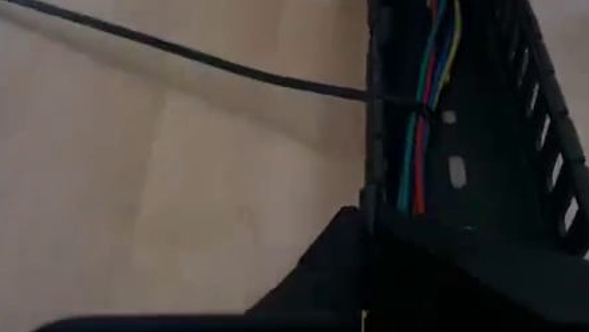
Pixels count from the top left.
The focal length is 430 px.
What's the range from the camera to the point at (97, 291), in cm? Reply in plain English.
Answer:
The distance between the lens and the point at (97, 291) is 13.4 cm.
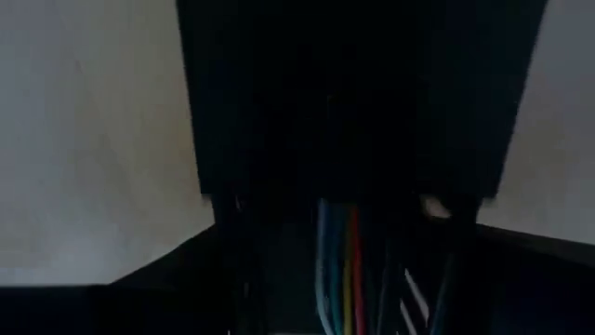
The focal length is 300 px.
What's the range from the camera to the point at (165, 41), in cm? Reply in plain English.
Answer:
The distance between the lens and the point at (165, 41) is 9.2 cm.
